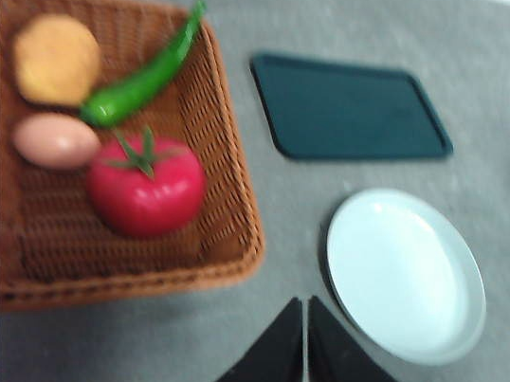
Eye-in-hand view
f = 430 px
Prompt: To avoid a collision with the orange-yellow rounded fruit at (57, 60), should the gripper sidestep left or right?
Response: Right

Prompt: From the camera's view, to reach the orange-yellow rounded fruit at (57, 60), which way must the green chili pepper travel horizontally?
Response: Left

Prompt: To withdraw sideways from the wicker basket at (228, 168), should the gripper move to the left or to the right?
Response: Right

Prompt: If the wicker basket at (228, 168) stays put, which way does the tomato at (145, 188) go to reach it, right or left?
Response: Right

